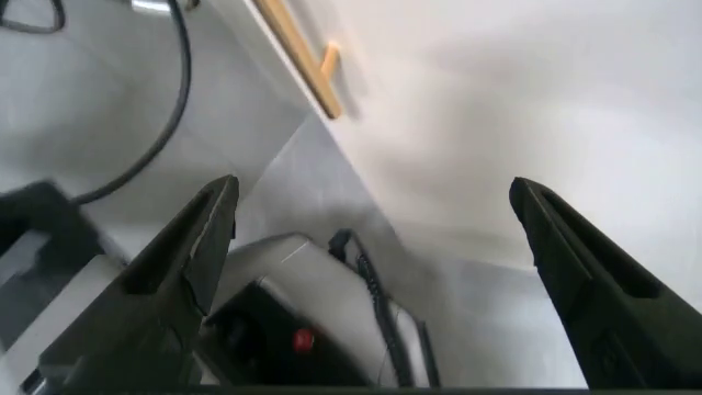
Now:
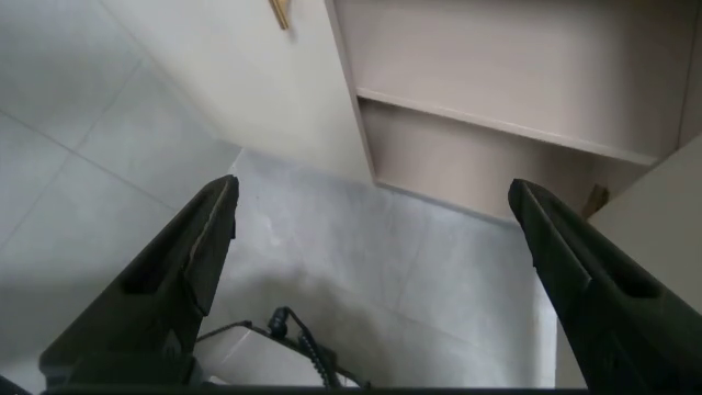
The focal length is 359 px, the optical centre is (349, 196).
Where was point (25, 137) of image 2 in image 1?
[117, 27]
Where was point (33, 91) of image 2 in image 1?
out of view
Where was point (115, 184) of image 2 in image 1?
[195, 94]
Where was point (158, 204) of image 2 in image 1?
[234, 124]
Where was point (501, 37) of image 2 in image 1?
out of view
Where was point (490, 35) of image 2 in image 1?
out of view
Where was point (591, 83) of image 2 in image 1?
out of view
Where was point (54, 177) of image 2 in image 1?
[140, 73]
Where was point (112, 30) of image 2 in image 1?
out of view
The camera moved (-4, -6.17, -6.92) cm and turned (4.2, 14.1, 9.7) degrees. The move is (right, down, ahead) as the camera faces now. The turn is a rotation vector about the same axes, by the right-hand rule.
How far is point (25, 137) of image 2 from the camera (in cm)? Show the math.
In image 1: (117, 27)
Lens distortion: small
Corrected for the turn = (117, 27) rotated by (-4.2, -14.1, -9.7) degrees = (-56, 80)
Disparity in x = -56 - 25 = -81 px
Pixels from centre = -56 - 349 = -405 px
Depth = (focal length × move right - pixels from centre × move ahead) / disparity = (359 × (-4) - (-405) × (-6.92)) / (-81) = (-1436 - 2802.6) / (-81) = -4238.6 / (-81) = 52.3 cm
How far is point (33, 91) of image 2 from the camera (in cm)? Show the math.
In image 1: out of view, so can't triangulate
Estimated depth ≈ 50.5 cm
